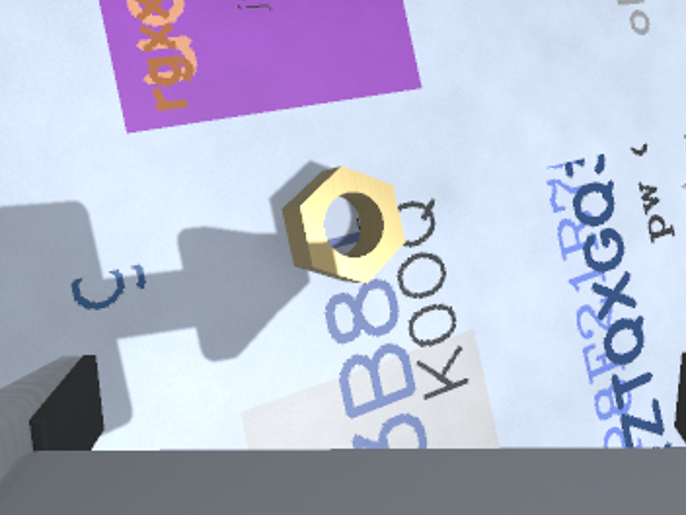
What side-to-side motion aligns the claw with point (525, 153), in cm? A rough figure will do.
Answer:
It's 5 cm to the right.
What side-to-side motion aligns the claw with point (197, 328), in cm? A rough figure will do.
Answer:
It's 6 cm to the left.
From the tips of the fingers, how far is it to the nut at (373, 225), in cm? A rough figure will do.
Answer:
The nut at (373, 225) is 11 cm away.
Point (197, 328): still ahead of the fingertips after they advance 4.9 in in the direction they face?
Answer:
no
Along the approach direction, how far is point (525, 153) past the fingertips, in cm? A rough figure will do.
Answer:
Still 15 cm.
